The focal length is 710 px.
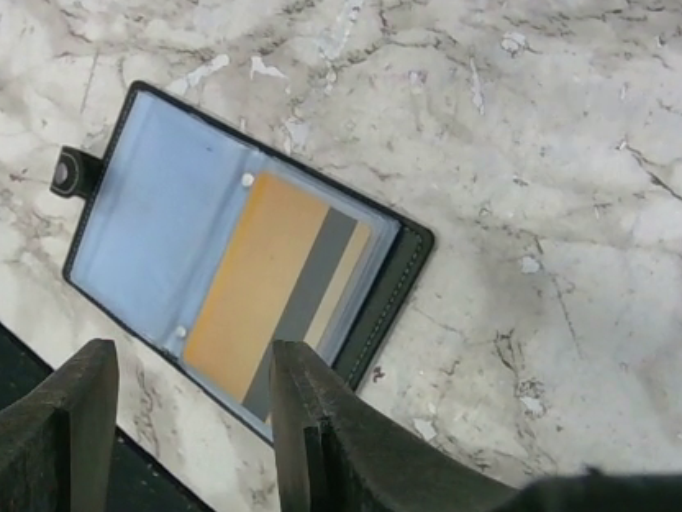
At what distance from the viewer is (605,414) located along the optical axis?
23.4 cm

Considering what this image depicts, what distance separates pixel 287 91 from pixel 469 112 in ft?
0.242

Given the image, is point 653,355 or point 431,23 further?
point 431,23

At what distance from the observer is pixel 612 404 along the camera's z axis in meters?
0.233

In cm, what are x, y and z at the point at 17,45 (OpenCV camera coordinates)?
(-17.2, -11.3, 35.7)

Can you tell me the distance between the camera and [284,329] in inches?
10.57

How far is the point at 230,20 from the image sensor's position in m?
0.298

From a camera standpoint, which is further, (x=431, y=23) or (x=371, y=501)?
(x=431, y=23)

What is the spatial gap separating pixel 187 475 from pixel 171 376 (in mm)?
43

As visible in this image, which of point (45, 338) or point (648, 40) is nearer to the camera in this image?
point (648, 40)

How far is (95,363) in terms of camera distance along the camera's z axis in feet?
0.395

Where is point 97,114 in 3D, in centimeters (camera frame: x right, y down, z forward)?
(-11.8, -6.9, 33.0)

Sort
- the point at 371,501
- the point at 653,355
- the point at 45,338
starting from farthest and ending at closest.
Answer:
the point at 45,338
the point at 653,355
the point at 371,501

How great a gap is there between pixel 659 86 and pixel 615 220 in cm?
4.2

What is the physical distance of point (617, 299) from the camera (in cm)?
23.3

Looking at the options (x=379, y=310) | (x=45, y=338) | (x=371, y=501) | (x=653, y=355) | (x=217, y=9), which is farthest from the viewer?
(x=45, y=338)

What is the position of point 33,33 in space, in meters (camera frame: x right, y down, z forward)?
(-0.160, -0.117, 0.352)

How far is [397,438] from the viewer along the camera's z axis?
0.094 m

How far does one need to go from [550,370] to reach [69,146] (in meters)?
0.220

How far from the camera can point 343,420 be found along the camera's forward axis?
0.321ft

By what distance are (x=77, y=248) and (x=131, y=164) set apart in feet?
0.173

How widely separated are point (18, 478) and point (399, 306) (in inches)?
7.64

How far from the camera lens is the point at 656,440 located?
0.747 ft
